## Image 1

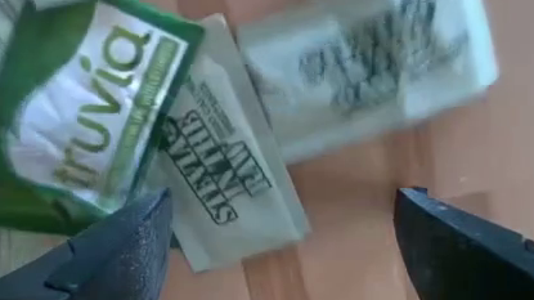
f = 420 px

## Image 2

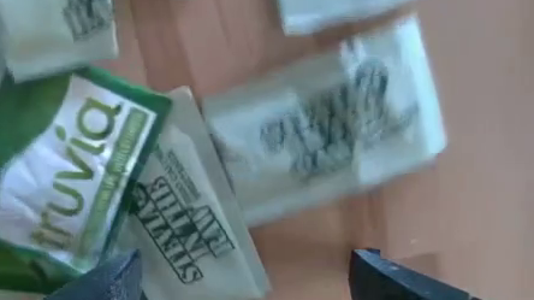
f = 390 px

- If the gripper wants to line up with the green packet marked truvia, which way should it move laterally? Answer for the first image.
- Left
